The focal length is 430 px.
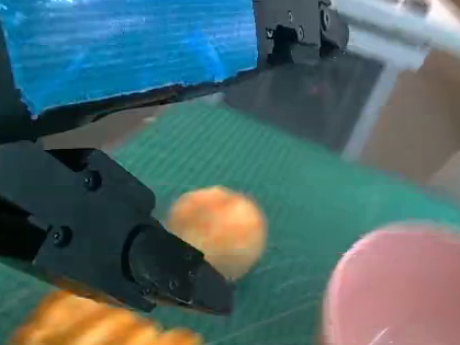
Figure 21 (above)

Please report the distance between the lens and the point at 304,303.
roughly 33.8 cm

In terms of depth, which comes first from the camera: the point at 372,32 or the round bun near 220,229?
the round bun near 220,229

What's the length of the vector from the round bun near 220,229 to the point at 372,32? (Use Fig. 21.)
roughly 100.0 cm

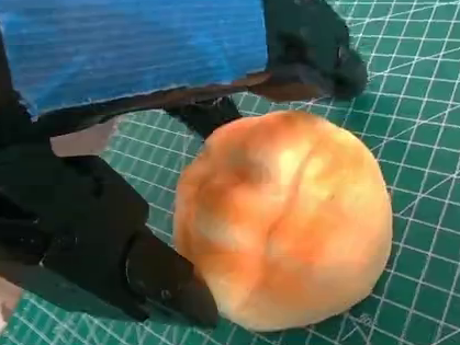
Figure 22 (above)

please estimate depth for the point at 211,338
roughly 16.8 cm

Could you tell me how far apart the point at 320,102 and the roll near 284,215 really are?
roughly 8.5 cm

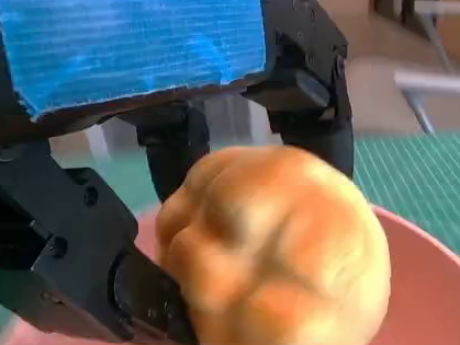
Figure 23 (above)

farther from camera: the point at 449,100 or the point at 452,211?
the point at 449,100

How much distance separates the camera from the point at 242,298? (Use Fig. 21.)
roughly 32.8 cm

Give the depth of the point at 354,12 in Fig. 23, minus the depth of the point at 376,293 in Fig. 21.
296.9 cm

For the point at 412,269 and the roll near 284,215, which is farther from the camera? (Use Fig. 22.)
the point at 412,269

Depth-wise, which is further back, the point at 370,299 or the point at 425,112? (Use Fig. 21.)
the point at 425,112

